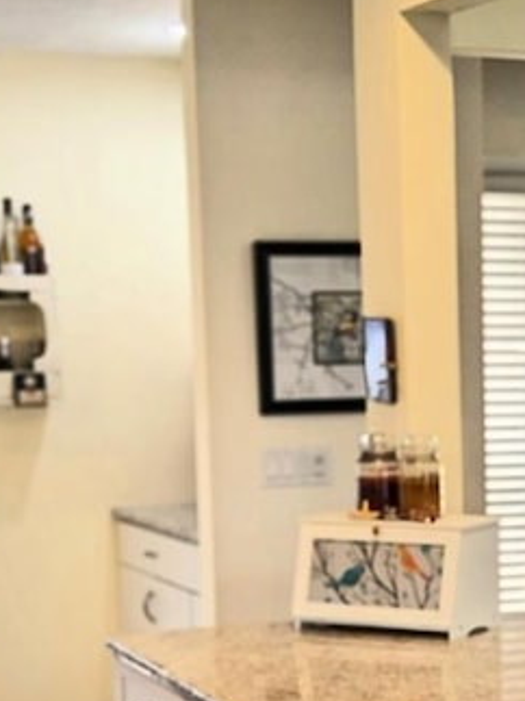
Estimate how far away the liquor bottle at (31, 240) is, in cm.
597.7
